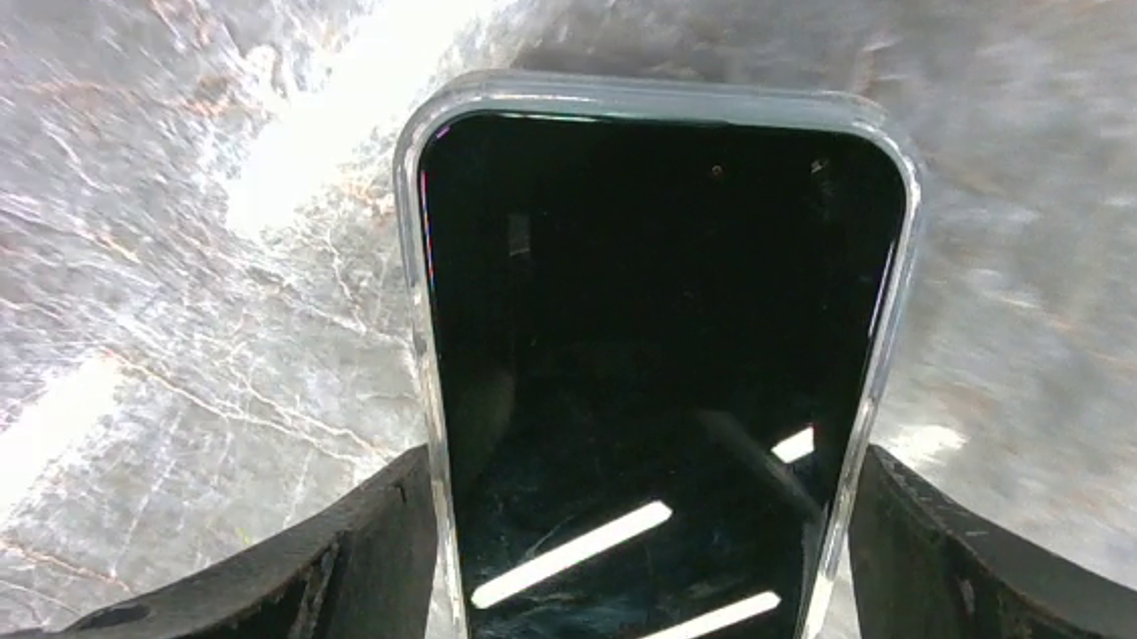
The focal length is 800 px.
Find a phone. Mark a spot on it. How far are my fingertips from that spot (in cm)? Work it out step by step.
Where the fingertips would meet: at (650, 468), depth ≈ 14.9 cm
Phone: at (658, 407), depth ≈ 13.1 cm
Ahead = object depth - fingertip depth = 13.1 - 14.9 = -1.8 cm
Right of the fingertips ≈ 0.2 cm
Down from the fingertips ≈ -1.2 cm
Total distance = √(ahead² + right² + down²) = √((-1.8)² + 0.2² + (-1.2)²) = 2.2 cm
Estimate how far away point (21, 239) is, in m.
0.152
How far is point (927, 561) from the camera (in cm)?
9.9
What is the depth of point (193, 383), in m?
0.168
